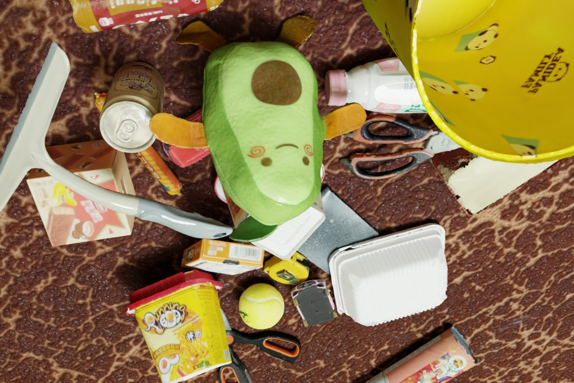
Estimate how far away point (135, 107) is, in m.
0.536
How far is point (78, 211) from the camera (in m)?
0.596
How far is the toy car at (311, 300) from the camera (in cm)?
79.3
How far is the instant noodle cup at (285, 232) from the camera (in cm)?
64.3
